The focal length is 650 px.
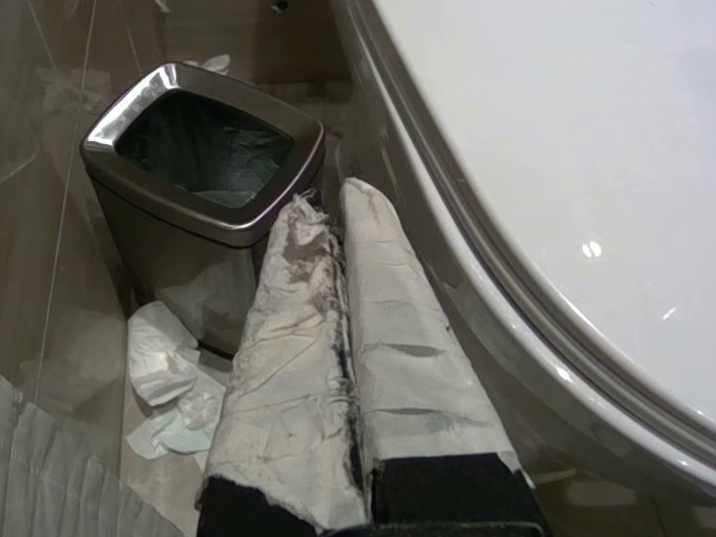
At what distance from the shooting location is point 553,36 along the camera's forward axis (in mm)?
487

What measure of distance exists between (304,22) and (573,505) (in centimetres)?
74.0

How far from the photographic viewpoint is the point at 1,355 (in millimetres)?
396

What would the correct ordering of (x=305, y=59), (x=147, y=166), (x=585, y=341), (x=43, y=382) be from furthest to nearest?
(x=305, y=59) → (x=147, y=166) → (x=43, y=382) → (x=585, y=341)

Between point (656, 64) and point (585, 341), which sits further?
point (656, 64)

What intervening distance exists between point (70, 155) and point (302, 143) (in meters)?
0.227

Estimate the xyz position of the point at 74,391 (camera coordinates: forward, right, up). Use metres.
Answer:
(0.550, -0.253, -0.111)

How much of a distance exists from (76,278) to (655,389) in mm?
480

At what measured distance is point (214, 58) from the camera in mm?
1004

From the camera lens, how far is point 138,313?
0.757m

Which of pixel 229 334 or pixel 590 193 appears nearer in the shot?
pixel 590 193

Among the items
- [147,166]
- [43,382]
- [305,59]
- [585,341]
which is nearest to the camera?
[585,341]

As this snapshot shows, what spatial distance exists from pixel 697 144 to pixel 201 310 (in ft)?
1.591

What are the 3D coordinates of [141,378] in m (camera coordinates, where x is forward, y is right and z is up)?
(0.716, -0.248, -0.127)

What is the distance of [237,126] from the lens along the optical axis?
673 millimetres

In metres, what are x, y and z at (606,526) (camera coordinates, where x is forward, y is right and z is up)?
(0.678, 0.241, -0.254)

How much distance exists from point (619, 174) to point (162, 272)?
45.1 cm

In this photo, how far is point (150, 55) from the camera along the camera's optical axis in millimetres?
979

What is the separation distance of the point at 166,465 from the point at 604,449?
0.465m

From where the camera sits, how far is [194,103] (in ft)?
2.198

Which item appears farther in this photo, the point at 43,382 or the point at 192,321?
the point at 192,321

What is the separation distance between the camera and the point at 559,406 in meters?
0.402

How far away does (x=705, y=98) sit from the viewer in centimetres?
46.6
